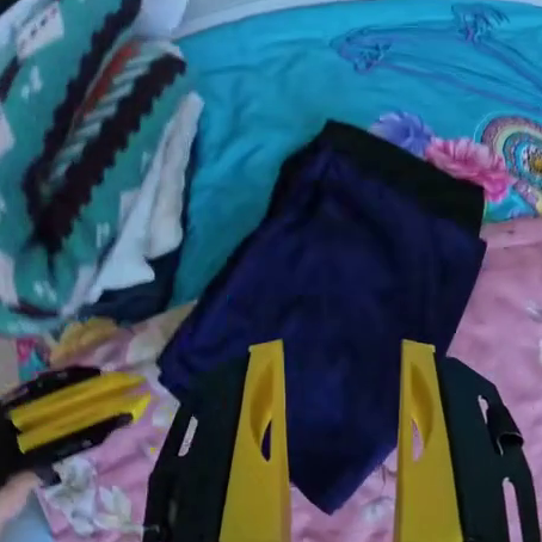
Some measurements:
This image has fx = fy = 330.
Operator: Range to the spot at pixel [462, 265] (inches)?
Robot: 12.7 inches from the camera.
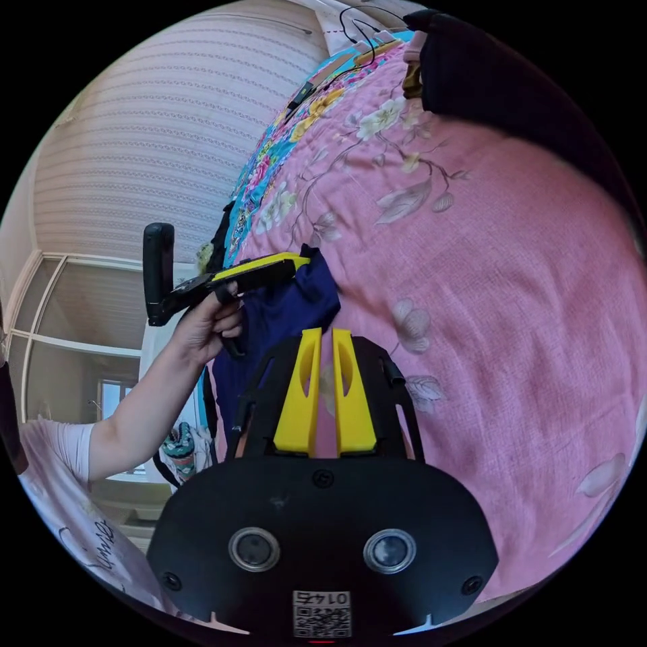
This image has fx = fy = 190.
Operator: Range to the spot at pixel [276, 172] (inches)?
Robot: 16.6 inches from the camera.
